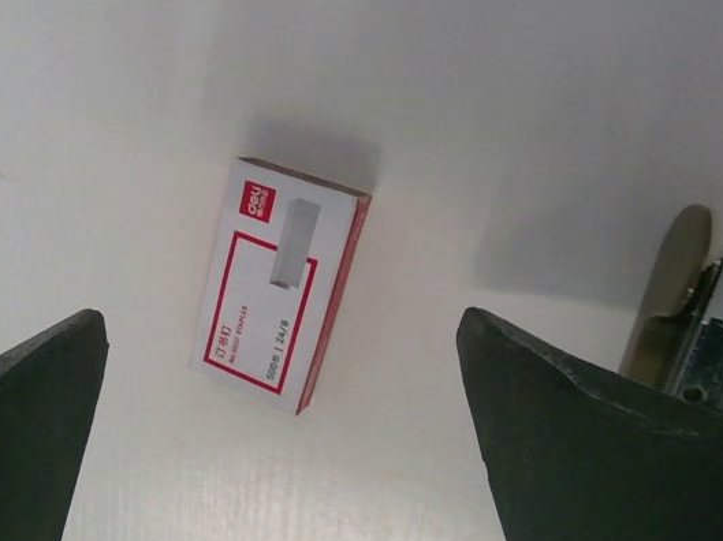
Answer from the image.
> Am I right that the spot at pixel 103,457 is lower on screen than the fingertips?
yes
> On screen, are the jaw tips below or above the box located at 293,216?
below
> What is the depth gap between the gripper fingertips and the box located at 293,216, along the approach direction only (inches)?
1 inch
